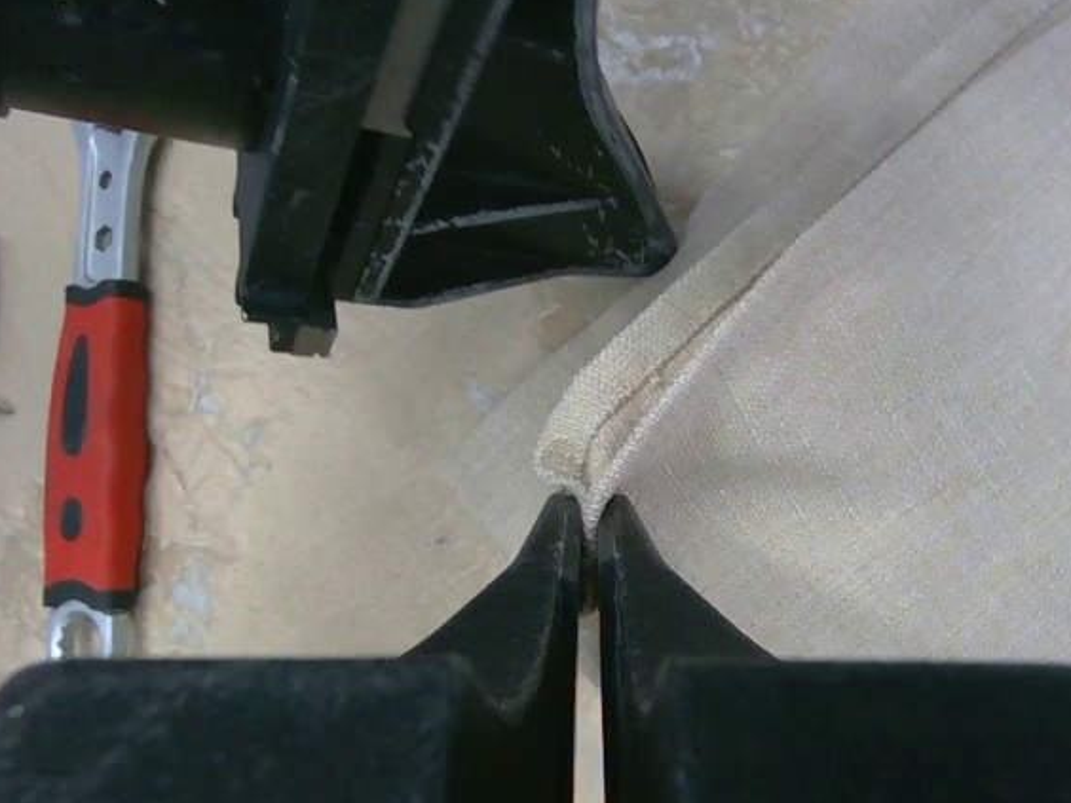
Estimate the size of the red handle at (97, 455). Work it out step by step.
Real span ≈ 10.5 cm
Opposite edges: (89, 605), (108, 281)
Span in the image = √((108 − 89)² + (605 − 281)²) = 325 px
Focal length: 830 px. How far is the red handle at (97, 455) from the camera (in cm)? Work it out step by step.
Distance from the camera = focal length × real span ÷ span in the image = 830 × 10.5 ÷ 325 = 26.8 cm
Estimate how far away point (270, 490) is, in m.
0.254
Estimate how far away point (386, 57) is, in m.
0.107
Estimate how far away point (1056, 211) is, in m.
0.175
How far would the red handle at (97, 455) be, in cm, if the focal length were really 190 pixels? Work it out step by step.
Distance from the camera = focal length × real span ÷ span in the image = 190 × 10.5 ÷ 325 = 6.1 cm
